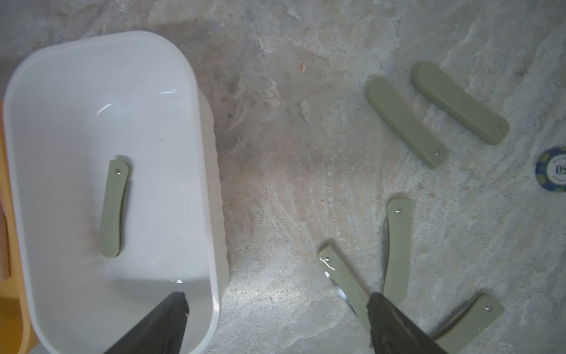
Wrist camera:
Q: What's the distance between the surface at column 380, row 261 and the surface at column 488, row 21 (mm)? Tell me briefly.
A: Approximately 243 mm.
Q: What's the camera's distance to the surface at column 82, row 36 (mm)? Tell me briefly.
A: Roughly 229 mm.
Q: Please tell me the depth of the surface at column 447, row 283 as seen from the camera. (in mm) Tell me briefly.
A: About 203 mm from the camera.
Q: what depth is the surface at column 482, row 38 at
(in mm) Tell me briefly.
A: Close to 194 mm.
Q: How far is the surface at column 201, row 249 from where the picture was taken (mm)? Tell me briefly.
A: Close to 221 mm.
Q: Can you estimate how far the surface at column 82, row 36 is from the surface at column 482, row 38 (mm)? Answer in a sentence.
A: The distance is about 425 mm.
